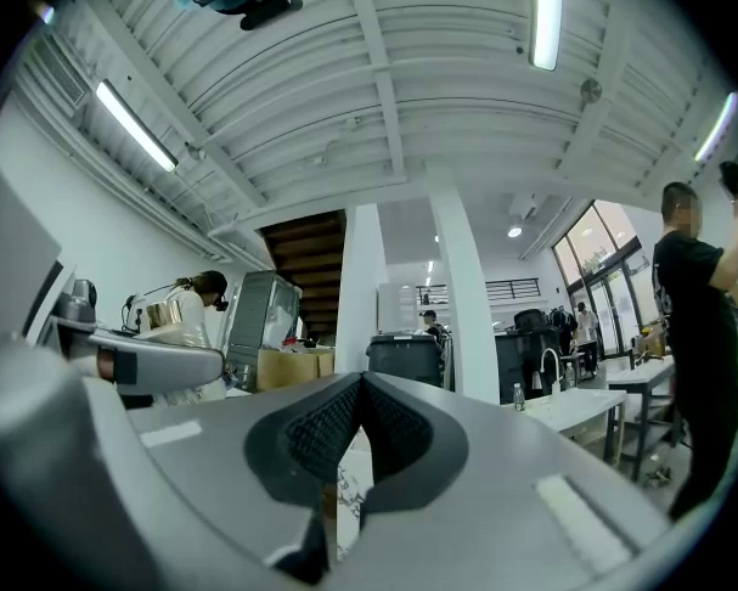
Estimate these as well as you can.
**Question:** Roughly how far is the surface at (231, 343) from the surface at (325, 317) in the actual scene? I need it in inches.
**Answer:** 68.4 in

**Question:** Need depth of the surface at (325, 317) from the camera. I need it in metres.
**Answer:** 3.275 m

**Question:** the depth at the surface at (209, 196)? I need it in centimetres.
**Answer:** 175.7 cm

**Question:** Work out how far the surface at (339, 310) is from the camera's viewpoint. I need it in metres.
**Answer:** 1.492 m

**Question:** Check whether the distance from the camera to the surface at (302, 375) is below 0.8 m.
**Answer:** no

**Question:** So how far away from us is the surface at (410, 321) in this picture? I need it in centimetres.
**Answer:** 242.3 cm

